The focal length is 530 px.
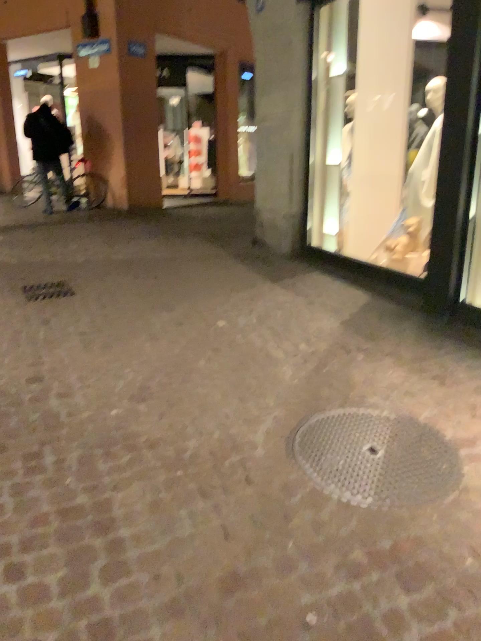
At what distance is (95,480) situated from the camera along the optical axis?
2.13m

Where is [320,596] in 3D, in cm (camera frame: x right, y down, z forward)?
(25, 87, 163)

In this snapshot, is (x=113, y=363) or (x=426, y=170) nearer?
(x=113, y=363)

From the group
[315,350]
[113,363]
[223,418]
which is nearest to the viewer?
[223,418]

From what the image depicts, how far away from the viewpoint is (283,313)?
402cm

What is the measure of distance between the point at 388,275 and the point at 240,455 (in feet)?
7.99

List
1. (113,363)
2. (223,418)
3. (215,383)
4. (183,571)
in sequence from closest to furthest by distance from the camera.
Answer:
(183,571) < (223,418) < (215,383) < (113,363)

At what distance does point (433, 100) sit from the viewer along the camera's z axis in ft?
11.3

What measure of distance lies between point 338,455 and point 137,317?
6.72 feet

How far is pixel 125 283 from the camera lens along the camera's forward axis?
186 inches

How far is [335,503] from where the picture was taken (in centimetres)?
203

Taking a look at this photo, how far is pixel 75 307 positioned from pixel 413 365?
2501 millimetres

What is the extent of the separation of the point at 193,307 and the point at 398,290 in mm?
1600

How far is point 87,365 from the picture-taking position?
312 cm

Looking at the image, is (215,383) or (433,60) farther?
(433,60)

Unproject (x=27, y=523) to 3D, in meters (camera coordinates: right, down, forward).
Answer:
(-0.75, 0.75, 1.89)

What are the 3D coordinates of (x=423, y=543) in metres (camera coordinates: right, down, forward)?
(0.63, 0.79, 1.84)

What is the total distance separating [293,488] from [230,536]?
14.1 inches

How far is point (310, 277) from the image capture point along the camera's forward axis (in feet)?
16.2

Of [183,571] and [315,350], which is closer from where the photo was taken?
[183,571]

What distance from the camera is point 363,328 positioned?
373 cm

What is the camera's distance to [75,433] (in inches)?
96.3

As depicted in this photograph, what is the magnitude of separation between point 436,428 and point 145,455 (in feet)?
4.47
